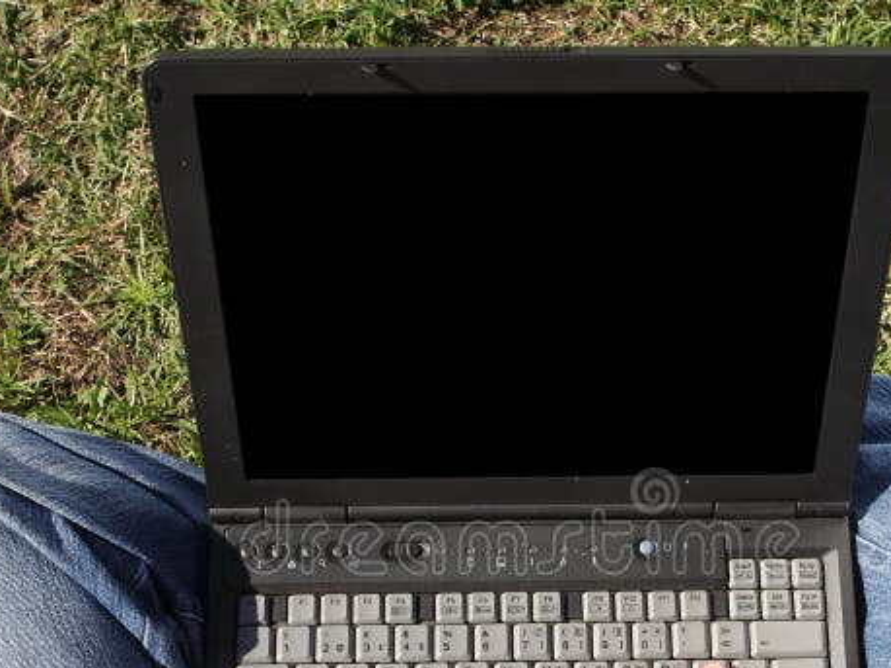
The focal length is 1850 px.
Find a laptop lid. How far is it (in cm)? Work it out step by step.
Pixel: (530, 271)
Endpoints: (174, 271), (886, 265)
Size in pixels = √((886 − 174)² + (271 − 265)²) = 712 px
Real size ≈ 31.3 cm
Distance = focal length × real size / size in pixels = 1850 × 31.3 / 712 = 81.3 cm
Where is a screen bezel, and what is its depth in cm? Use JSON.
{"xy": [512, 78], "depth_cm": 76.7}
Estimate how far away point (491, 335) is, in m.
0.836
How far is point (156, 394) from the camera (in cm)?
121.4
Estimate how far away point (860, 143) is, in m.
0.778
